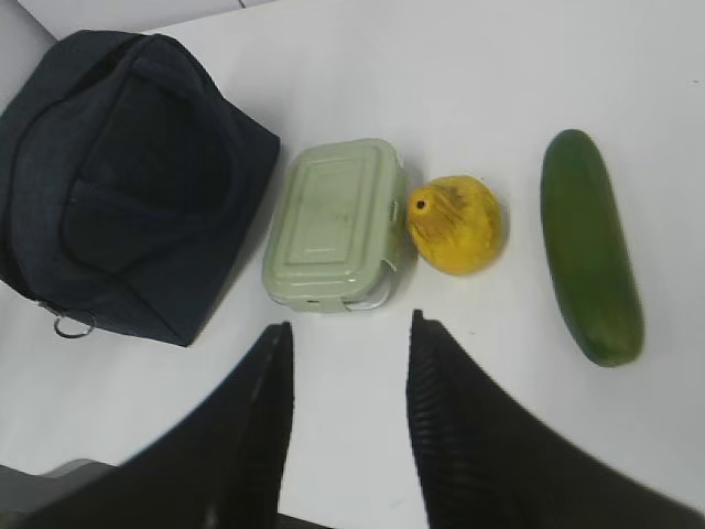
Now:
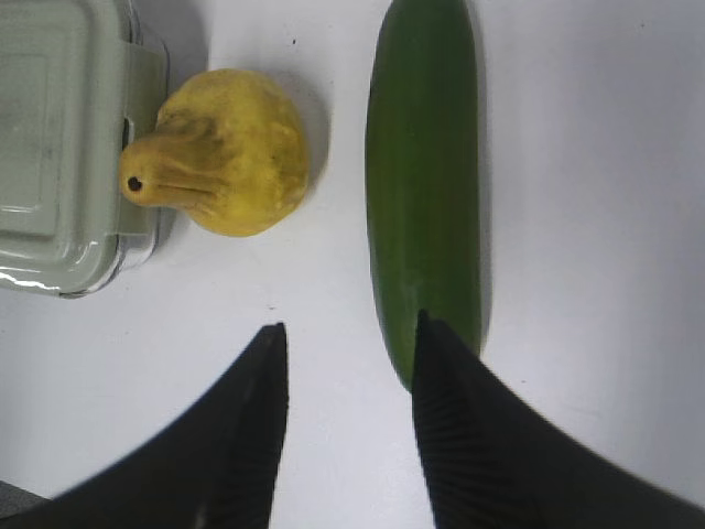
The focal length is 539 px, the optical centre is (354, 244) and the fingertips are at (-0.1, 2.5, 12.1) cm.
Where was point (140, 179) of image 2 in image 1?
[425, 200]
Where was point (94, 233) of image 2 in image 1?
[372, 258]
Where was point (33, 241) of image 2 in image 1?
[332, 265]
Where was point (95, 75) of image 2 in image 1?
[379, 178]
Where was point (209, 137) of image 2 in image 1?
[454, 193]
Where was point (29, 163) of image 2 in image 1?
[332, 225]
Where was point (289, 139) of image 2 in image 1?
[493, 207]
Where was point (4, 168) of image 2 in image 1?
[315, 229]
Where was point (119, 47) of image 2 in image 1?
[393, 166]
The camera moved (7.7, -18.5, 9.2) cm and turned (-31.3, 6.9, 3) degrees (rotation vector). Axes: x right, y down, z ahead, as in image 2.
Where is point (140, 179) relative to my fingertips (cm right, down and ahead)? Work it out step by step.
Match in image 1: (425, 200)
Lens distortion: small
With the camera's turn undone = (425, 200) rotated by (31.3, -6.9, -3) degrees = (355, -148)
Parallax in y = -148 - 179 = -327 px
Pixels from centre = -148 - 244 = -392 px
Depth = (focal length * move down - pixels from centre * move ahead) / parallax = (539 * (-18.5) - (-392) * 9.2) / (-327) = (-9971.5 - (-3606.4)) / (-327) = -6365.1 / (-327) = 19.5 cm
Right of the camera = (x - centre x) * depth / focal length = (140 - 354) * 19.5 / 539 = -7.7 cm
Down from the camera = (y - centre y) * depth / focal length = (179 - 244) * 19.5 / 539 = -2.4 cm
From the fingertips = (right, down, depth) - fingertips = (-7.7, -2.4, 19.5) - (-0.1, 2.5, 12.1) = (-7.6, -4.9, 7.4) cm
Would the fingertips close on that exact spot? no
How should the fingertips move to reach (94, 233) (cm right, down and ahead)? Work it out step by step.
Match in image 1: (372, 258)
Lens distortion: small
With the camera's turn undone = (372, 258) rotated by (31.3, -6.9, -3) degrees = (295, -65)
Parallax in y = -65 - 233 = -298 px
Pixels from centre = -65 - 244 = -309 px
Depth = (focal length * move down - pixels from centre * move ahead) / parallax = (539 * (-18.5) - (-309) * 9.2) / (-298) = (-9971.5 - (-2842.8)) / (-298) = -7128.7 / (-298) = 23.9 cm
Right of the camera = (x - centre x) * depth / focal length = (94 - 354) * 23.9 / 539 = -11.5 cm
Down from the camera = (y - centre y) * depth / focal length = (233 - 244) * 23.9 / 539 = -0.5 cm
From the fingertips = (right, down, depth) - fingertips = (-11.5, -0.5, 23.9) - (-0.1, 2.5, 12.1) = (-11.4, -3.0, 11.8) cm
Would the fingertips close on that exact spot? no
